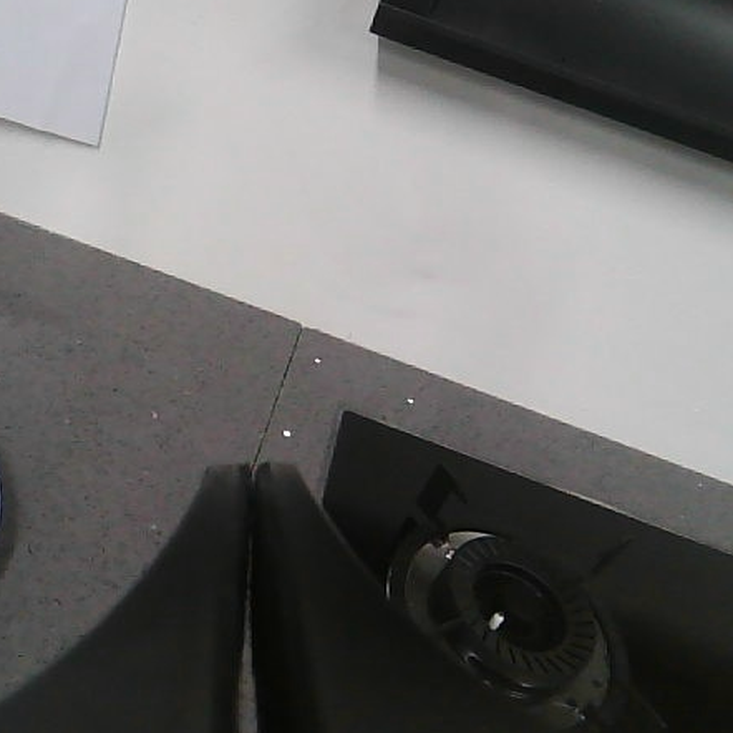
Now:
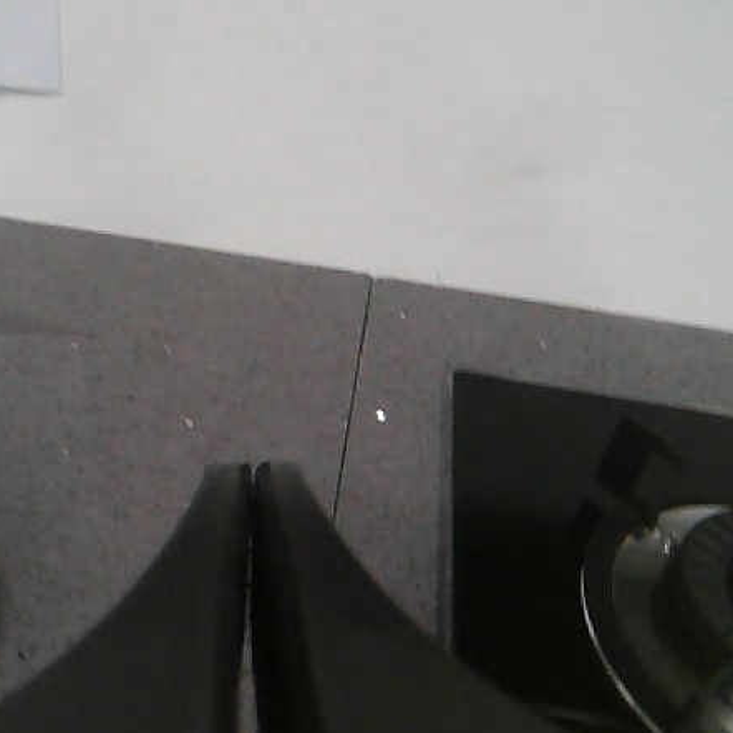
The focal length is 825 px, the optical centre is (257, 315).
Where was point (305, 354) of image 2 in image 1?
[243, 378]
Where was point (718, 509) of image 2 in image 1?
[484, 535]
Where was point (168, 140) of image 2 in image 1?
[172, 198]
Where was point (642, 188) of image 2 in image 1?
[497, 308]
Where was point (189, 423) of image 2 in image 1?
[155, 416]
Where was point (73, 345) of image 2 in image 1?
[77, 341]
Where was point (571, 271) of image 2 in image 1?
[441, 353]
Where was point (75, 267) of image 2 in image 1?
[83, 278]
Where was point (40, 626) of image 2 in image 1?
[43, 534]
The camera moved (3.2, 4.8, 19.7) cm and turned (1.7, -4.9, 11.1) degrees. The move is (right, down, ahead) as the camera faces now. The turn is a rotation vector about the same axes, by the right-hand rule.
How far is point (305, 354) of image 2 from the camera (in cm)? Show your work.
Match in image 1: (243, 378)
Lens distortion: small
Without the rotation = (243, 378) rotated by (-1.7, 4.9, -11.1) degrees = (328, 397)
Parallax in y = 397 - 354 = 43 px
Pixels from centre = 397 - 315 = 82 px
Depth = (focal length * move down - pixels from centre * move ahead) / parallax = (825 * 4.8 - 82 * 19.7) / 43 = (3960 - 1615.4) / 43 = 2344.6 / 43 = 54.5 cm
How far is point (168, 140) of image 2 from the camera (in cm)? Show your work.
Match in image 1: (172, 198)
Lens distortion: small
Without the rotation = (172, 198) rotated by (-1.7, 4.9, -11.1) degrees = (224, 235)
Parallax in y = 235 - 140 = 95 px
Pixels from centre = 235 - 315 = -80 px
Depth = (focal length * move down - pixels from centre * move ahead) / parallax = (825 * 4.8 - (-80) * 19.7) / 95 = (3960 - (-1576)) / 95 = 5536 / 95 = 58.3 cm
